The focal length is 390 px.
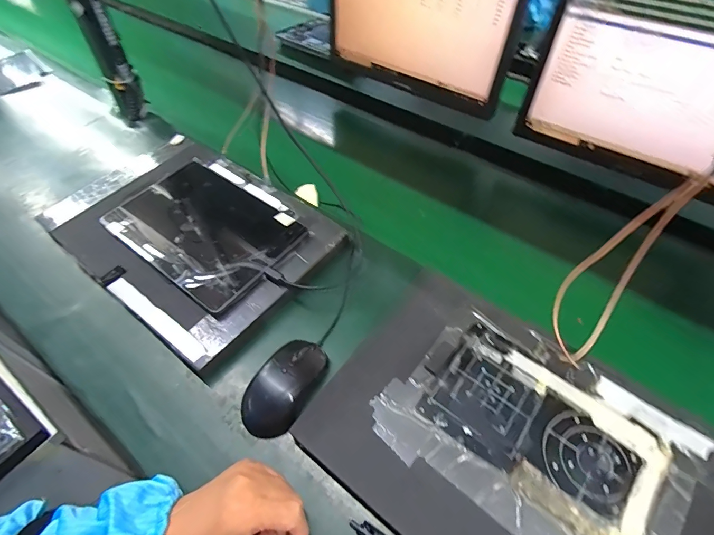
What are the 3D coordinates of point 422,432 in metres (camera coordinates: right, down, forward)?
(0.064, 0.162, 0.379)

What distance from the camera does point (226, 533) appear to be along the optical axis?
0.291 metres

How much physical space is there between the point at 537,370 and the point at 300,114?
1084mm

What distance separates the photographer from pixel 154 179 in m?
0.596

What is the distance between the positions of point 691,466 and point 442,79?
24.65 inches

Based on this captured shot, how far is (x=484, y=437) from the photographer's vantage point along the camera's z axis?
1.236 ft

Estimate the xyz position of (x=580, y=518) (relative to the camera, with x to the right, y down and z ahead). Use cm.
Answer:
(19.4, 21.7, 33.5)

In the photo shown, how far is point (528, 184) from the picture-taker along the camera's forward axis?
0.717 metres

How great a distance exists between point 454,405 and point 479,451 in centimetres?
4.6

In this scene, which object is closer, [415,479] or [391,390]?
[415,479]

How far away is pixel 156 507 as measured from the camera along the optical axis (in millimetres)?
328

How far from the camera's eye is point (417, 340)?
1.428 feet

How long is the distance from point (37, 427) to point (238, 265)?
0.334 m

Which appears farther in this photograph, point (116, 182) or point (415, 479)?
point (116, 182)

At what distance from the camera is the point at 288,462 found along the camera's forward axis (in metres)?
0.390

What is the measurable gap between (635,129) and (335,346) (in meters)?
0.526

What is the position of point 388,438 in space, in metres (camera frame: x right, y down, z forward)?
(0.031, 0.166, 0.376)

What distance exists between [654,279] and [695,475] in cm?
38.1

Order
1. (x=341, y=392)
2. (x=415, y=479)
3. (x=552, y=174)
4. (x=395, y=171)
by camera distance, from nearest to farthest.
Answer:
(x=415, y=479) < (x=341, y=392) < (x=552, y=174) < (x=395, y=171)

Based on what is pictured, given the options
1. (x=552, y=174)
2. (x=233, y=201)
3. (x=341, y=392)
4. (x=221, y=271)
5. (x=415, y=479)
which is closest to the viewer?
(x=415, y=479)

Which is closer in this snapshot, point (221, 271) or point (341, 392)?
point (341, 392)

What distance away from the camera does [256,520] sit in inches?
11.63

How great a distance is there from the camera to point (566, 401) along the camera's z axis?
396 millimetres
